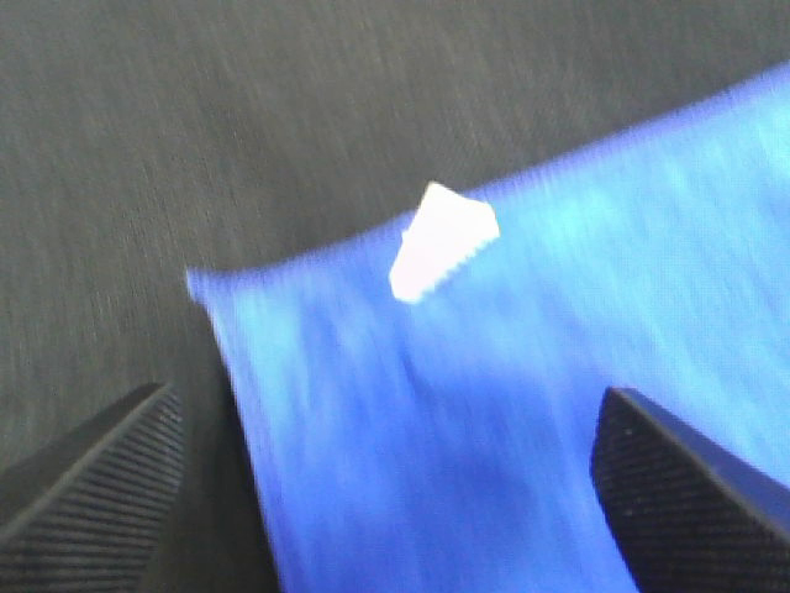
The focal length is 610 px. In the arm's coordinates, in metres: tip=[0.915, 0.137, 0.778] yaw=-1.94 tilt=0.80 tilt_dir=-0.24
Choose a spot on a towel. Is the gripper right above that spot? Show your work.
Towel: pixel (407, 409)
Where the gripper would land: (410, 458)
Error right in the image ≈ 0.000 m
Error up in the image ≈ 0.013 m
Image right, in the arm's axes = (cos(yaw), sin(yaw)) = (cos(-1.94), sin(-1.94)) = (-0.361, -0.933)
Image up, in the arm's axes = (-sin(yaw), cos(yaw)) = (0.933, -0.361)
Move = error right * image right + error up * image up = 0.000 * (-0.361, -0.933) + 0.013 * (0.933, -0.361) = (0.012, -0.005) m
Goal = tip + move = (0.915, 0.137) + (0.012, -0.005) = (0.927, 0.132) m
Length of the move = sqrt(0.012^2 + (-0.005)^2) = 0.013 m
Lined up (within 0.02 m)? 0.013 < 0.02, so yes
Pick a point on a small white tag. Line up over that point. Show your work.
Small white tag: pixel (441, 241)
Where the gripper would land: (410, 458)
Error right in the image ≈ 0.010 m
Error up in the image ≈ 0.063 m
Image right, in the arm's axes = (cos(yaw), sin(yaw)) = (cos(-1.94), sin(-1.94)) = (-0.361, -0.933)
Image up, in the arm's axes = (-sin(yaw), cos(yaw)) = (0.933, -0.361)
Move = error right * image right + error up * image up = 0.010 * (-0.361, -0.933) + 0.063 * (0.933, -0.361) = (0.055, -0.032) m
Goal = tip + move = (0.915, 0.137) + (0.055, -0.032) = (0.970, 0.105) m
Length of the move = sqrt(0.055^2 + (-0.032)^2) = 0.064 m
Lined up already (within 0.02 m)? 0.064 >= 0.02, so no
